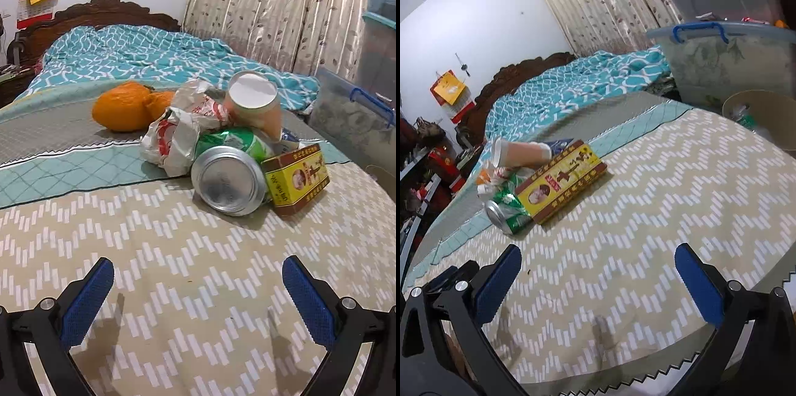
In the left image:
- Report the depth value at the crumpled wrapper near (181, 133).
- approximately 7.5 inches
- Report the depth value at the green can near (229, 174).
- approximately 6.8 inches
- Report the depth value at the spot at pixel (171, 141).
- approximately 7.5 inches
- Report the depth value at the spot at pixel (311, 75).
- approximately 42.3 inches
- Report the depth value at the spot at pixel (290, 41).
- approximately 41.9 inches
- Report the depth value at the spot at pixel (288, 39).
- approximately 41.8 inches
